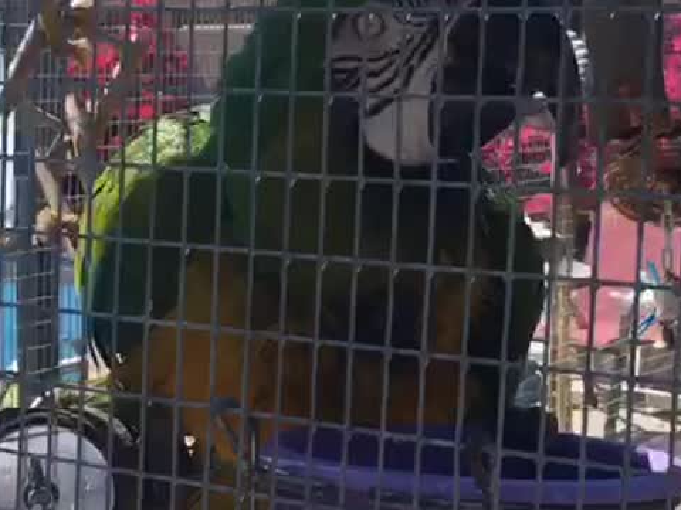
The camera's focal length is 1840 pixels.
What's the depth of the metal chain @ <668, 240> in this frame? 4.5 feet
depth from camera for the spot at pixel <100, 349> 4.8 feet
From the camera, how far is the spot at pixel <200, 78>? 4.6 feet
